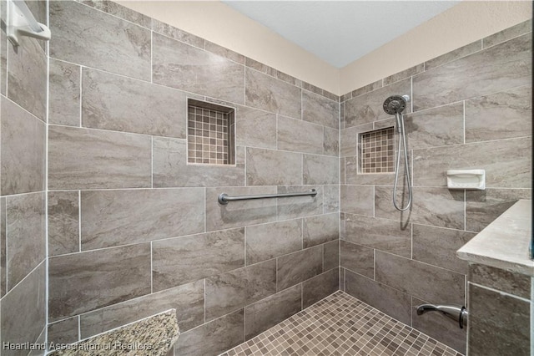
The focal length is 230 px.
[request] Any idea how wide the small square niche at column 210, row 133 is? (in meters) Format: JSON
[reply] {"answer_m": 0.358}
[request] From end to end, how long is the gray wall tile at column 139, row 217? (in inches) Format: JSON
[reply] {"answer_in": 21.7}
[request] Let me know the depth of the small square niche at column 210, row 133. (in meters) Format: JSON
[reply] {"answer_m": 1.291}
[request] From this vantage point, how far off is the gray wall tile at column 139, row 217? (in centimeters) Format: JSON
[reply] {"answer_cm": 103.3}
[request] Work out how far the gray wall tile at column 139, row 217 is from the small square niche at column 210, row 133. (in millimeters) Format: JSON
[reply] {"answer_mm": 563}
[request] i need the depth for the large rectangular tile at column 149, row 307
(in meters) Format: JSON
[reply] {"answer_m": 1.053}
